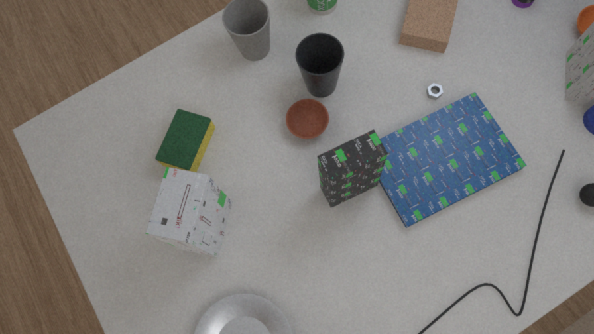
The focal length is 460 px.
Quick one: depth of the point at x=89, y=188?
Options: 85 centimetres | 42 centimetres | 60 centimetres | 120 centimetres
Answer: 85 centimetres
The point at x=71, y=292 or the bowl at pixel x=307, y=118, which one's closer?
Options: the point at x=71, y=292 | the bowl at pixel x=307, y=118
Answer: the bowl at pixel x=307, y=118
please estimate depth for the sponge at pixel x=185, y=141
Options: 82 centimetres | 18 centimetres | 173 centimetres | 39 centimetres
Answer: 82 centimetres
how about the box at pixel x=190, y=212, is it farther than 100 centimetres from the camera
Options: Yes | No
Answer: No
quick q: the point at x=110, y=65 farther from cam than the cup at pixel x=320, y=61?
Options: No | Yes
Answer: Yes
